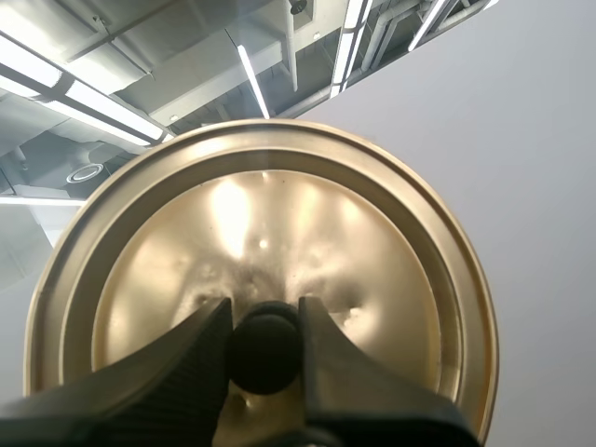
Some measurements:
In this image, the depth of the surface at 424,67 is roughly 0.39 m.
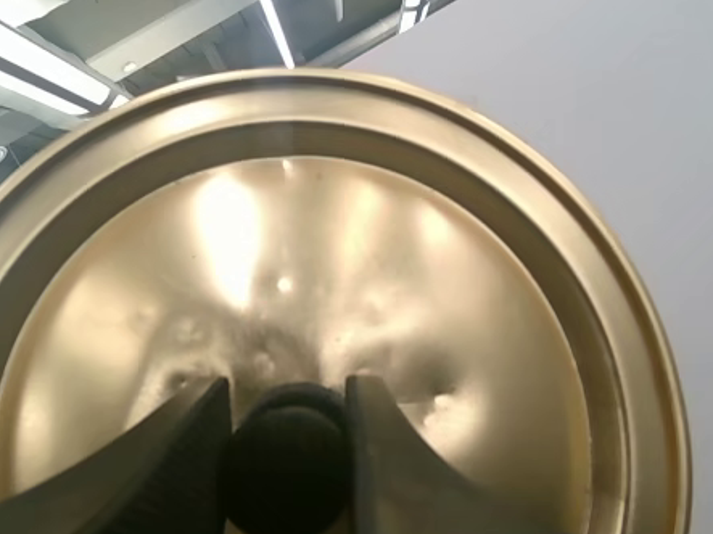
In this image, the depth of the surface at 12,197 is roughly 0.14 m.
